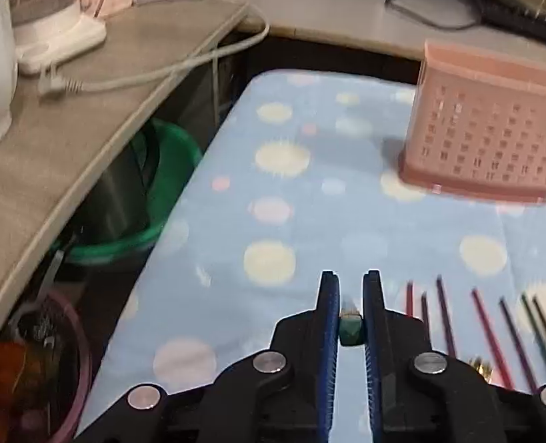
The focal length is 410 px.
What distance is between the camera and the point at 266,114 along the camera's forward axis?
0.517m

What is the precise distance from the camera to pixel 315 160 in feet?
1.494

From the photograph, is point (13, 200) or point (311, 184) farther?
point (311, 184)

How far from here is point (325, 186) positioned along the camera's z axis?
1.400ft

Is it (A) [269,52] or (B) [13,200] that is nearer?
(B) [13,200]

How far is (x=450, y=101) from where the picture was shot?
0.344 meters

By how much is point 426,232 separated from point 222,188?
212mm

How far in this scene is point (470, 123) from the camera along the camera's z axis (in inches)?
14.00

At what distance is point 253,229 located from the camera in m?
0.388

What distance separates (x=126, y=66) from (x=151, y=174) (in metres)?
0.273

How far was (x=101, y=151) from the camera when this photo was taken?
357 mm

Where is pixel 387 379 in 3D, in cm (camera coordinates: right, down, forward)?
(2.1, 3.1, 7.3)

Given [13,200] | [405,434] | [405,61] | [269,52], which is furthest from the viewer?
[269,52]

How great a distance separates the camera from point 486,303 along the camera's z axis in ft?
1.064

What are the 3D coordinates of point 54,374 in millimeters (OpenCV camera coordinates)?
(-297, 206, 464)

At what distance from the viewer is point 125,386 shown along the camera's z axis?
0.283 meters

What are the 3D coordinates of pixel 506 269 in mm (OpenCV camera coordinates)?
(220, 51, 346)

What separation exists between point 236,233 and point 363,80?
1.134 feet

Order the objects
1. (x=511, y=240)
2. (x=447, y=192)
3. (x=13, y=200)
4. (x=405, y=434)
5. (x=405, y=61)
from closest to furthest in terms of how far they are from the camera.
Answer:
(x=405, y=434), (x=13, y=200), (x=511, y=240), (x=447, y=192), (x=405, y=61)

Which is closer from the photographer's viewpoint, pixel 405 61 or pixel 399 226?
pixel 399 226

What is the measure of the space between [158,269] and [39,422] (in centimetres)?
29.8

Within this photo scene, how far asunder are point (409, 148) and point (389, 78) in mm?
307

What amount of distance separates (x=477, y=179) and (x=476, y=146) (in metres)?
0.044
